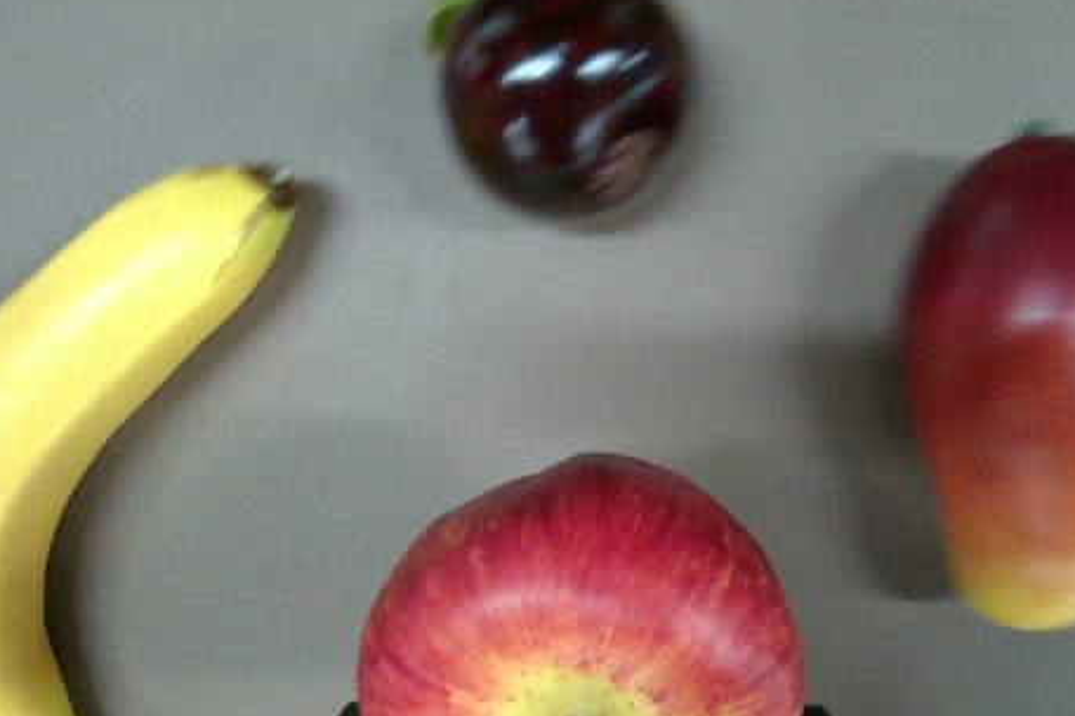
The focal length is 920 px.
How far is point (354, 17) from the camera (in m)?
0.245
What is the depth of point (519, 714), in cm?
13.1
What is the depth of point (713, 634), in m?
0.130
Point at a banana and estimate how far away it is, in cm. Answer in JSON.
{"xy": [20, 512], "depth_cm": 23.1}
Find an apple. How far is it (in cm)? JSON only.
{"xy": [581, 688], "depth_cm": 13.0}
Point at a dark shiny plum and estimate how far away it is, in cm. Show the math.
Position in the image: (566, 83)
Endpoints: (442, 85), (689, 85)
Size in pixels = 689 - 442 = 247 px
True size ≈ 5.7 cm
Depth = focal length × true size / size in pixels = 920 × 5.7 / 247 = 21.2 cm
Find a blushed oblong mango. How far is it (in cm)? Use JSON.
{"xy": [1050, 387], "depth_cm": 20.3}
